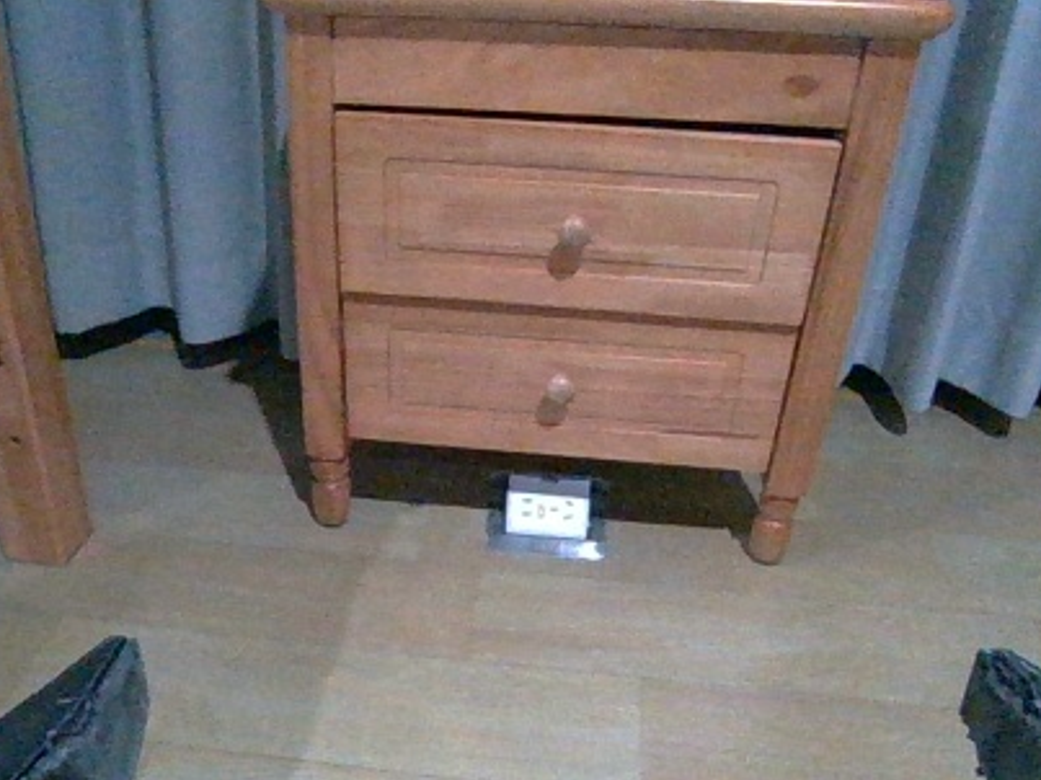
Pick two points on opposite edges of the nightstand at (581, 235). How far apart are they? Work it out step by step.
Physical size: about 44.3 cm
Opposite edges: (293, 210), (865, 260)
Size in the image = sqrt((865 - 293)^2 + (260 - 210)^2) = 574 px
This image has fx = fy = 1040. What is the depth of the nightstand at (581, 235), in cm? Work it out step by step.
Distance = focal length * physical size / size in the image = 1040 * 44.3 / 574 = 80.3 cm
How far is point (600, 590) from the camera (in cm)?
93.1
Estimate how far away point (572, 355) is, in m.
0.87
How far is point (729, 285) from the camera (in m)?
0.81
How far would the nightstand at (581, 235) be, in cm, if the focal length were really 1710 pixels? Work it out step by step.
Distance = focal length * physical size / size in the image = 1710 * 44.3 / 574 = 132.0 cm
